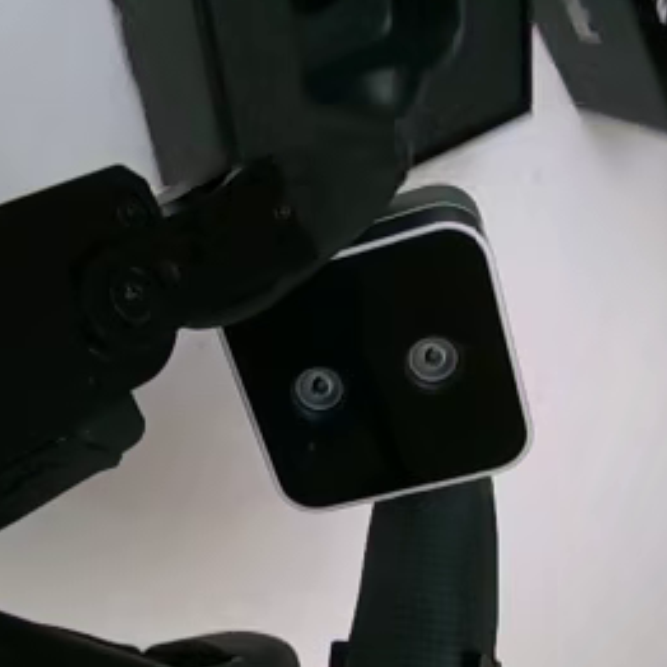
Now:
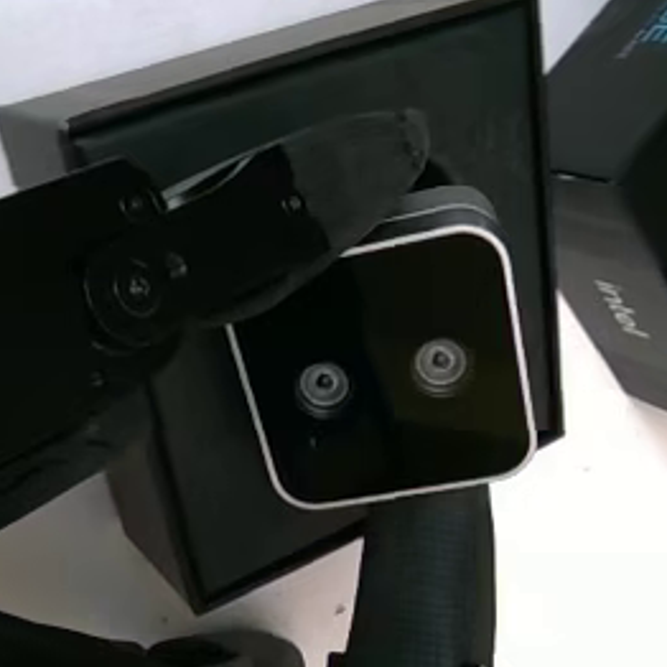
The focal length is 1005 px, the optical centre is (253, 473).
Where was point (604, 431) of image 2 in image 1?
[556, 145]
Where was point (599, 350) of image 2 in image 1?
[555, 62]
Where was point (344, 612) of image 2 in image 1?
hidden
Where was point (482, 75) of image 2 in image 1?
out of view
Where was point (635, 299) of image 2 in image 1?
out of view
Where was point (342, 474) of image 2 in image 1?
on the gripper
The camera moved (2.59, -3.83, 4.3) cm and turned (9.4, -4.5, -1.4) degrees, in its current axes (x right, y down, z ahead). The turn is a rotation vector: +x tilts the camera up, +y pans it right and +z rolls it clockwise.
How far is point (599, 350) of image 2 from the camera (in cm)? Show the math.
Match in image 1: (555, 62)
Lens distortion: small
Corrected for the turn = (555, 62) rotated by (-9.4, 4.5, 1.4) degrees = (633, 244)
Shift in y = 244 - 350 = -106 px
Pixels from centre = 244 - 473 = -229 px
Depth = (focal length × move down - pixels from centre × move ahead) / shift = (1005 × (-3.83) - (-229) × 4.3) / (-106) = (-3849.15 - (-984.7)) / (-106) = -2864.45 / (-106) = 27.0 cm
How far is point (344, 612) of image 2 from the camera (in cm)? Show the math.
Match in image 1: hidden, so can't triangulate
Depth ≈ 25.1 cm
